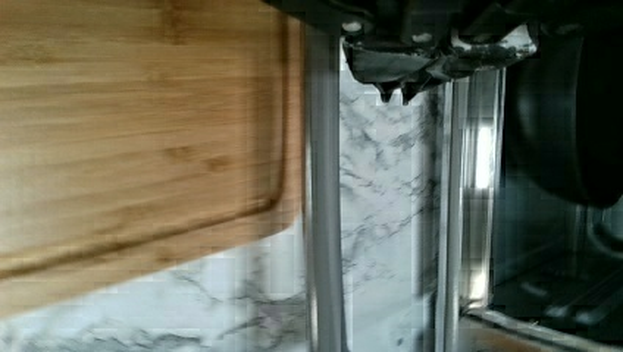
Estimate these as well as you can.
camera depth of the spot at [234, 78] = 0.218 m
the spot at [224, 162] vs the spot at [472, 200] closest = the spot at [224, 162]
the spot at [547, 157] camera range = 0.317 m
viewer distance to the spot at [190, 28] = 0.200 m
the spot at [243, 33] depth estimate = 0.218 m
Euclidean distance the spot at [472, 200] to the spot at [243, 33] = 0.211 m
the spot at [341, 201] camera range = 0.299 m
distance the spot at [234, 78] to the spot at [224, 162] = 0.041 m
